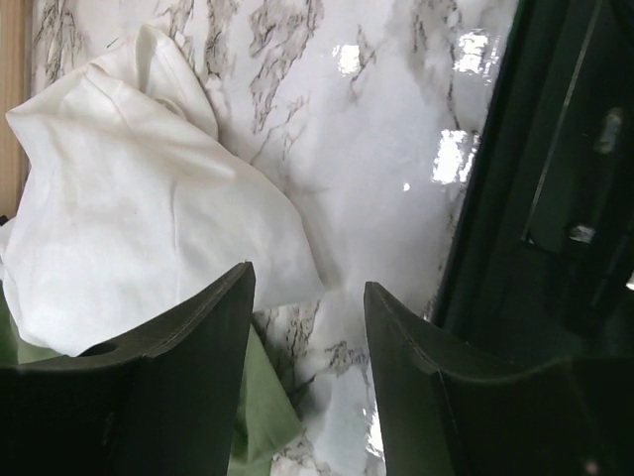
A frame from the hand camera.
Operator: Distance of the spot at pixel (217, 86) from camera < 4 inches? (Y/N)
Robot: N.
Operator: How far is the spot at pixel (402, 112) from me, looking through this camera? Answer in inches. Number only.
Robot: 6.7
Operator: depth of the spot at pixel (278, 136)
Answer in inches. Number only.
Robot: 8.0
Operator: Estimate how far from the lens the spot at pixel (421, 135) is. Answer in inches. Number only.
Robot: 6.6
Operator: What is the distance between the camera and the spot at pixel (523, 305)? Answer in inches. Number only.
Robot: 6.0
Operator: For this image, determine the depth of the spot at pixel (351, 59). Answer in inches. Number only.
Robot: 7.2
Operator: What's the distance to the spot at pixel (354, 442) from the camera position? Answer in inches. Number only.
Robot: 7.4
